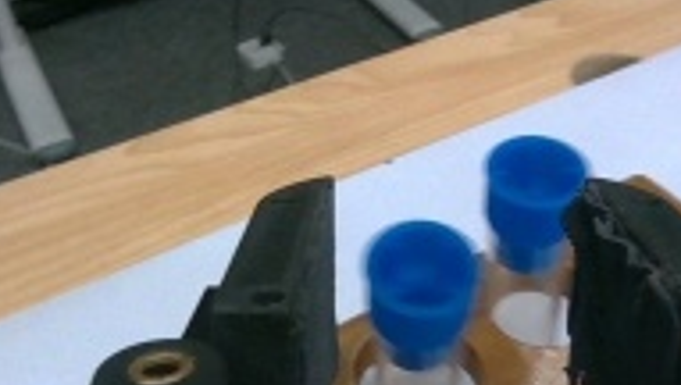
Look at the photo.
How far is the blue-capped tube at (422,279) from the spot at pixel (347,108)?
A. 39 centimetres
B. 28 centimetres
C. 55 centimetres
=> B
Depth estimate for the blue-capped tube at (422,279), please.
A. 6 centimetres
B. 11 centimetres
=> B
How far is the spot at pixel (265,26) from the spot at pixel (600,294)?
A. 159 centimetres
B. 295 centimetres
=> A
how far between the spot at pixel (597,329) and the spot at pixel (554,276)
A. 7 centimetres
B. 4 centimetres
C. 13 centimetres
D. 24 centimetres
=> B
